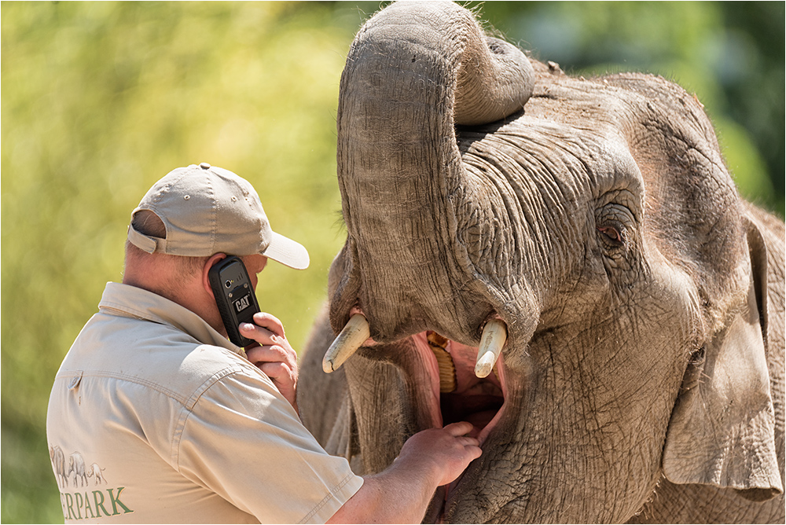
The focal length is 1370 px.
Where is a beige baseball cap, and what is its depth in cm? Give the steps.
Location: (213, 218)
Edges: (142, 197), (307, 252)
Apparent size = √((307 - 142)² + (252 - 197)²) = 174 px
Physical size ≈ 24.6 cm
Distance from the camera = focal length × physical size / apparent size = 1370 × 24.6 / 174 = 193.7 cm
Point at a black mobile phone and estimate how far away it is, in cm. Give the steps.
Location: (233, 296)
Edges: (226, 258), (244, 346)
Apparent size = √((244 - 226)² + (346 - 258)²) = 90 px
Physical size ≈ 12.7 cm
Distance from the camera = focal length × physical size / apparent size = 1370 × 12.7 / 90 = 193.3 cm
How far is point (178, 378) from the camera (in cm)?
177.3
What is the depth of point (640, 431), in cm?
208.4
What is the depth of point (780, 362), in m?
2.41
